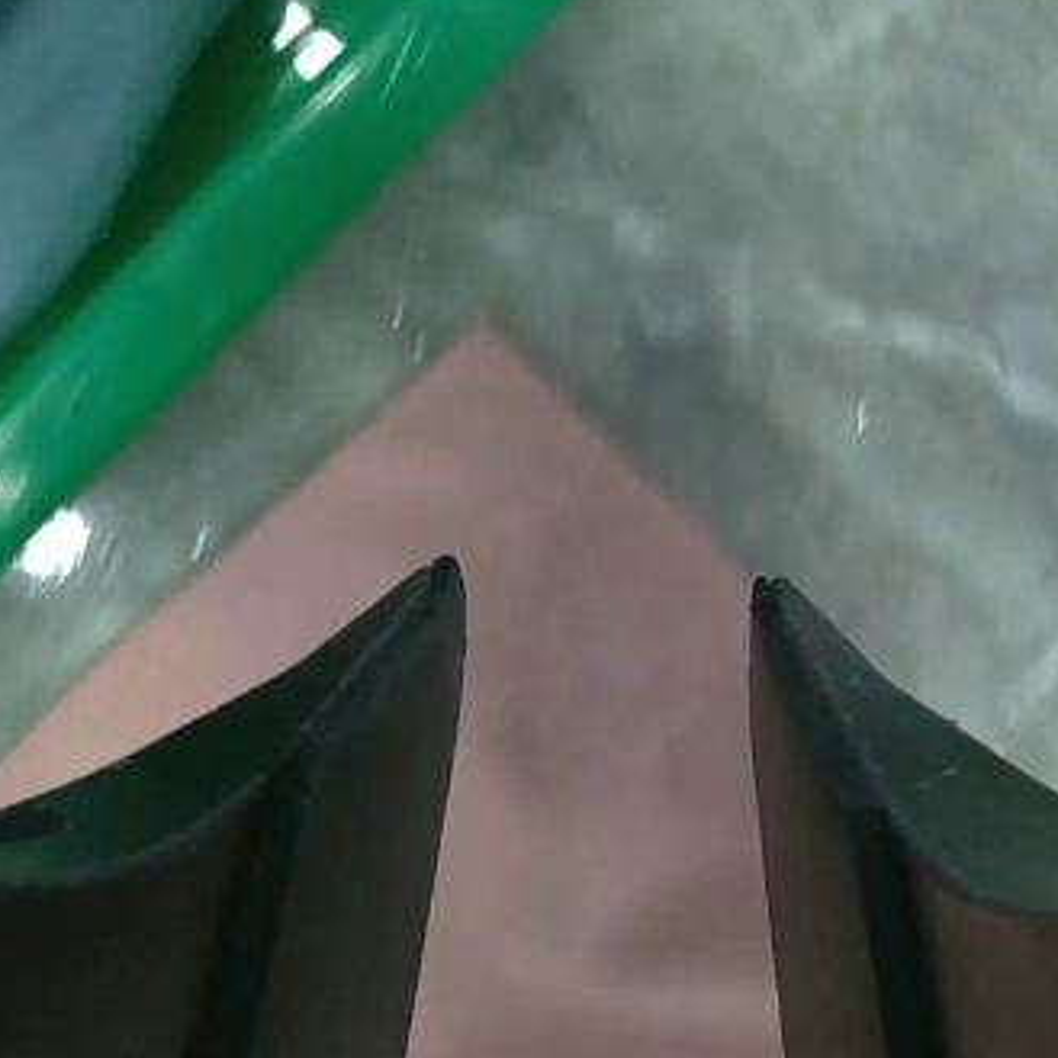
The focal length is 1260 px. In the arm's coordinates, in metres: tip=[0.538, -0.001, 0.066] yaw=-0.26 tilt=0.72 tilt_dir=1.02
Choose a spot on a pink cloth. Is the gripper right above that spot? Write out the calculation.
Pink cloth: at (599, 1030)
Spot straight below the gripper: (543, 504)
Offset right in the image ~ 0.009 m
Offset up in the image ~ -0.097 m
Image right, in the arm's axes = (cos(yaw), sin(yaw)) = (cos(-0.26), sin(-0.26)) = (0.966, -0.257)
Image up, in the arm's axes = (-sin(yaw), cos(yaw)) = (0.257, 0.966)
Move = offset right * image right + offset up * image up = 0.009 * (0.966, -0.257) + (-0.097) * (0.257, 0.966) = (-0.016, -0.096) m
Goal = tip + move = (0.538, -0.001) + (-0.016, -0.096) = (0.522, -0.097) m
Distance to move = sqrt((-0.016)**2 + (-0.096)**2) = 0.097 m
Lined up (within 0.02 m)? 0.097 >= 0.02, so no
